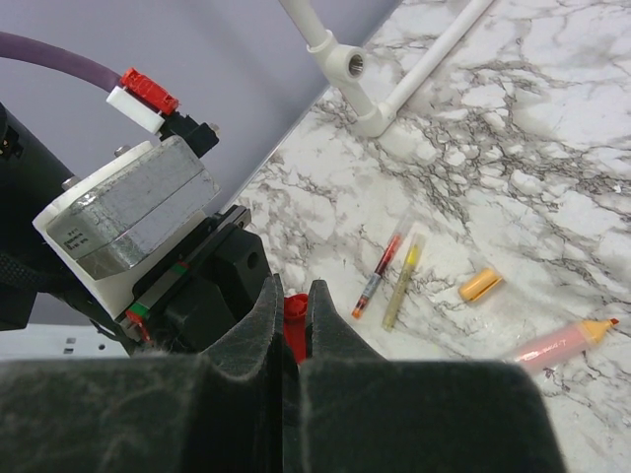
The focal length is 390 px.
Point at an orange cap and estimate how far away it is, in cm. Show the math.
Pixel: (480, 285)
Endpoints: (461, 299), (496, 271)
Apparent size = √((496 - 461)² + (299 - 271)²) = 45 px
Physical size ≈ 4.4 cm
Depth = focal length × physical size / apparent size = 390 × 4.4 / 45 = 38.1 cm
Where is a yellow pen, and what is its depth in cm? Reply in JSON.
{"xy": [403, 276], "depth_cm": 44.6}
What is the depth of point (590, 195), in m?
0.393
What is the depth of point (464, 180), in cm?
47.0
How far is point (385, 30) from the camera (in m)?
0.669
